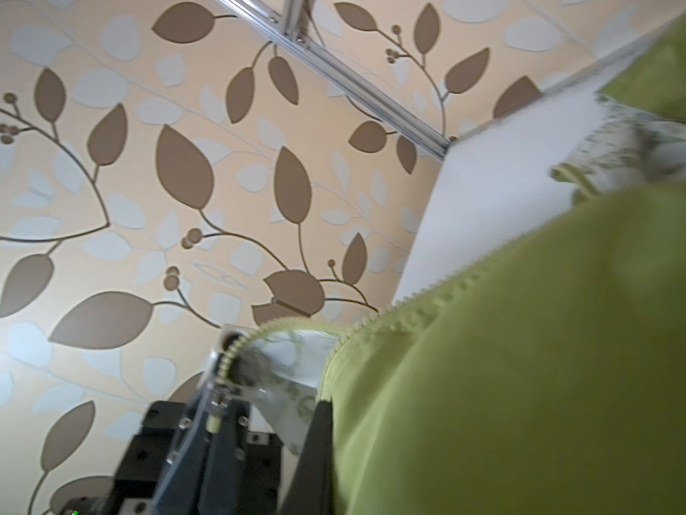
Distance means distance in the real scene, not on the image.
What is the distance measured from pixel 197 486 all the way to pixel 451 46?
610 millimetres

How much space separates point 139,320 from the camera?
1.672 feet

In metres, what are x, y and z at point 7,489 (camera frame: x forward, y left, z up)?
(0.450, 0.534, -0.343)

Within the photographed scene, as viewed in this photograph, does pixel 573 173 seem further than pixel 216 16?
No

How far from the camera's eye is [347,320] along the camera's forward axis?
646 millimetres

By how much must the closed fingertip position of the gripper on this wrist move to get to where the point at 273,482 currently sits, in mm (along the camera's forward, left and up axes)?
(116, 47, -104)

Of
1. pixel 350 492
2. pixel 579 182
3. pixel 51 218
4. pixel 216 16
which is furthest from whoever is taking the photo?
pixel 216 16

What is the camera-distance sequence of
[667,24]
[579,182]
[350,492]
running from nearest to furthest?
1. [350,492]
2. [579,182]
3. [667,24]

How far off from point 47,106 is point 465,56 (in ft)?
2.318

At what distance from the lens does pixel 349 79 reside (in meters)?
0.620

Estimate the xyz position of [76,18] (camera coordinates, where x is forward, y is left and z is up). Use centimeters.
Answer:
(47.5, 46.2, 38.8)

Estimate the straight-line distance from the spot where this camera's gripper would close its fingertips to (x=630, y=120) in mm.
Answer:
390

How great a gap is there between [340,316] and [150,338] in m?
0.367

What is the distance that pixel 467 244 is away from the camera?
0.469 metres

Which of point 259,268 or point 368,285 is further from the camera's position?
point 368,285

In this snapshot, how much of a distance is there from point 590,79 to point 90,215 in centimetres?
78.9

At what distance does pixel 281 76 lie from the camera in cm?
59.7

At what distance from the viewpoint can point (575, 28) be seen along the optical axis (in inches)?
15.18

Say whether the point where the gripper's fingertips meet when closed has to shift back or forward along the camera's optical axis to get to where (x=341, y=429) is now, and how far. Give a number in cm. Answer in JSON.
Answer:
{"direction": "back", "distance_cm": 1.9}

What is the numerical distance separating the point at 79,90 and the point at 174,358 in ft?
1.547

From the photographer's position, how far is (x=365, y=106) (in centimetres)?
65.5

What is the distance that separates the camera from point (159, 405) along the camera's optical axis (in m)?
0.224

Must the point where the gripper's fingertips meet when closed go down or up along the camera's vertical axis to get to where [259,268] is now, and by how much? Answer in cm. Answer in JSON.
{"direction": "up", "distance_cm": 2.7}

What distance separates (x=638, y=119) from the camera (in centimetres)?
29.5

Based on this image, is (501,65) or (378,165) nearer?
(501,65)

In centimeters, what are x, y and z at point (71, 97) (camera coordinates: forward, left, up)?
(47.3, 46.7, 25.8)

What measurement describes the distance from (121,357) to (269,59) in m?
0.608
